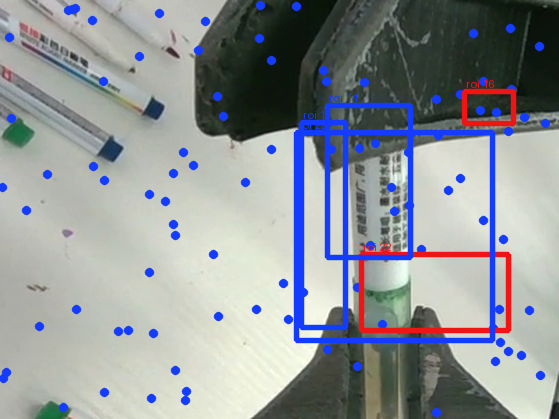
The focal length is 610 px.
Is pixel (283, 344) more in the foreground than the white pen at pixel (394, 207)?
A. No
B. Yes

A

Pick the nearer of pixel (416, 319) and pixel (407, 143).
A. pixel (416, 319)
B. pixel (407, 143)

B

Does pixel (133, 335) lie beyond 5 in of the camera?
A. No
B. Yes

B

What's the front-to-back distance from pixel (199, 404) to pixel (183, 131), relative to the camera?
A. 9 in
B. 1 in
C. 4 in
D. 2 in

D

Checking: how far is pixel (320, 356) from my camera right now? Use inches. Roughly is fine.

4 in

